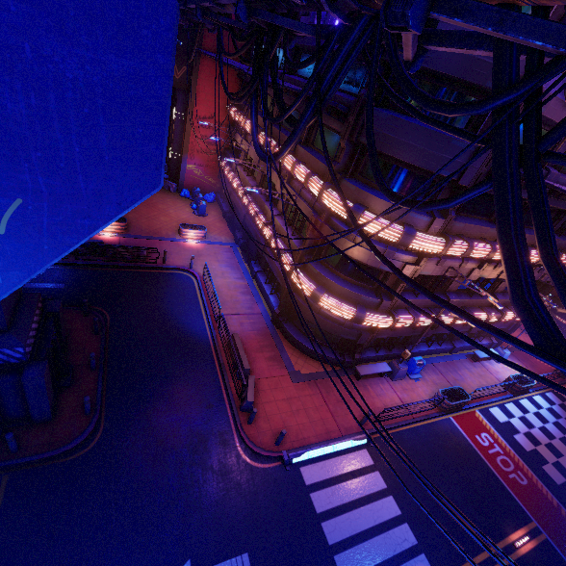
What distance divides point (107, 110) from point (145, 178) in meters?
1.12

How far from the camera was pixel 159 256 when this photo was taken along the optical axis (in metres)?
22.3

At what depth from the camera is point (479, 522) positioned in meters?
14.0

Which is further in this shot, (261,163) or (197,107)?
(197,107)

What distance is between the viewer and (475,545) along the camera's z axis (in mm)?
13121

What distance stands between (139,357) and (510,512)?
63.9 ft

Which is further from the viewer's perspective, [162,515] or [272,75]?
[162,515]

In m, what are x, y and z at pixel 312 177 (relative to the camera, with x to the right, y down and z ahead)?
(1.49, -5.42, 15.98)

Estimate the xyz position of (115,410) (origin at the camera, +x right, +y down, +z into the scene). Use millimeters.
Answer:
(-7113, 5432, 12856)

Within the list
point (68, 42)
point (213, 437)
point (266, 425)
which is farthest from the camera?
point (266, 425)

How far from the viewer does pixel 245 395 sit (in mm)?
14529

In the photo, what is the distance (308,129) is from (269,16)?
13.0 meters

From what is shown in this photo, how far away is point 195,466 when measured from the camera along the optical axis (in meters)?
12.1

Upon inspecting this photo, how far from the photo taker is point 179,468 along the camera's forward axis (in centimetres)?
1187

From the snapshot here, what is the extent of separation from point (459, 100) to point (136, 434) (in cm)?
1812

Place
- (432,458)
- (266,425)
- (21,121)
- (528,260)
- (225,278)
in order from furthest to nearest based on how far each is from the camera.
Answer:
(225,278) → (432,458) → (266,425) → (21,121) → (528,260)

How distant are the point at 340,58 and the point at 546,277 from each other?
2421cm

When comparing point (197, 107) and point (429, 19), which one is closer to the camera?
point (429, 19)

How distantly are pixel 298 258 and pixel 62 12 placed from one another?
14.1 metres

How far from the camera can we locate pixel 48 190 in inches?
196

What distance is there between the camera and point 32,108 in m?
4.30

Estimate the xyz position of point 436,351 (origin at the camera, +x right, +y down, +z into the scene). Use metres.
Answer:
(11.26, 5.08, 22.91)

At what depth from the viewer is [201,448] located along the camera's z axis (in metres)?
12.7
